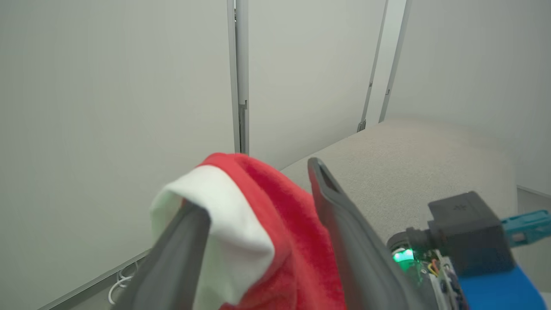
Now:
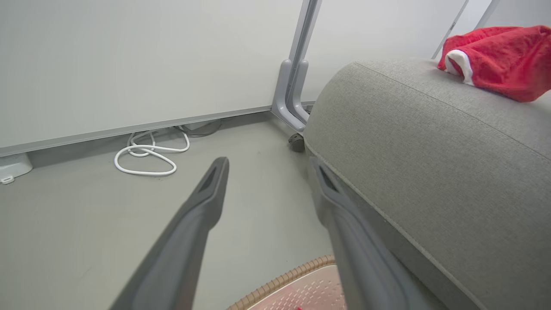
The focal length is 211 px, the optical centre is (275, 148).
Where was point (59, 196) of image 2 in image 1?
out of view
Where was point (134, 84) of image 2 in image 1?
[115, 235]
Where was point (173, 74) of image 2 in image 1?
[144, 217]
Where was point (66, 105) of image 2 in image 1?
[66, 269]
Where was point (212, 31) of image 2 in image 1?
[169, 179]
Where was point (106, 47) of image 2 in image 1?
[91, 221]
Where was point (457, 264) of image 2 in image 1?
out of view
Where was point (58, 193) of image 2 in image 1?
out of view
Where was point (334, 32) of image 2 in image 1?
[269, 137]
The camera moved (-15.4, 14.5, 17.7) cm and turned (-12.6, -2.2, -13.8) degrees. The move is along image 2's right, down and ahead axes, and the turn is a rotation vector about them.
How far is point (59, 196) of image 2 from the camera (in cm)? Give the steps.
Same point in image 1: out of view, so can't triangulate
Depth ≈ 41.3 cm
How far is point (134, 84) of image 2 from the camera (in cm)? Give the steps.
Same point in image 1: (115, 235)
Lens distortion: too large to triangulate
Depth ≈ 45.3 cm
